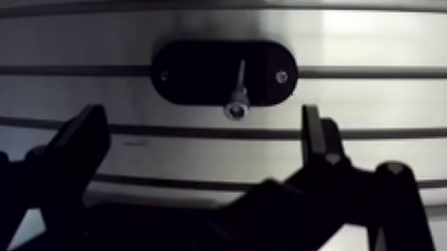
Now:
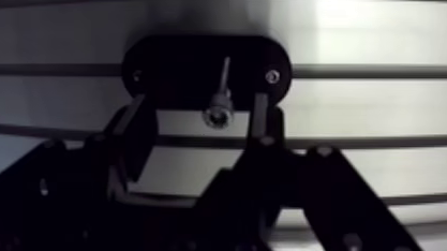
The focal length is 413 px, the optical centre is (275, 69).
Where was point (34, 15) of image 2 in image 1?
[67, 23]
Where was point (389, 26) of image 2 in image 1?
[383, 33]
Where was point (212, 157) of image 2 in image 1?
[230, 146]
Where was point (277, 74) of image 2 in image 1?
[285, 75]
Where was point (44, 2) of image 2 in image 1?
[76, 11]
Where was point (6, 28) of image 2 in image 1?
[40, 34]
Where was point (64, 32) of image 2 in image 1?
[96, 38]
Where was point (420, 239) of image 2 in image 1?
hidden
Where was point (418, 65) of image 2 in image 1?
[409, 67]
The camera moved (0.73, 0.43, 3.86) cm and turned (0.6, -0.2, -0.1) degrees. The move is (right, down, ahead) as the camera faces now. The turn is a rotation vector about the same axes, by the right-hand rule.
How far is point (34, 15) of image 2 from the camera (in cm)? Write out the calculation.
Match in image 1: (67, 23)
Lens distortion: too large to triangulate
Depth by eye ≈ 24.0 cm
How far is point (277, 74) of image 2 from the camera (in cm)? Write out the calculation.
Match in image 1: (285, 75)
Lens distortion: small
With the camera's turn undone = (285, 75) rotated by (-0.6, 0.2, 0.1) degrees = (286, 79)
Parallax in x = 286 − 277 = 9 px, too small to triangulate
Depth by eye ≈ 24.0 cm
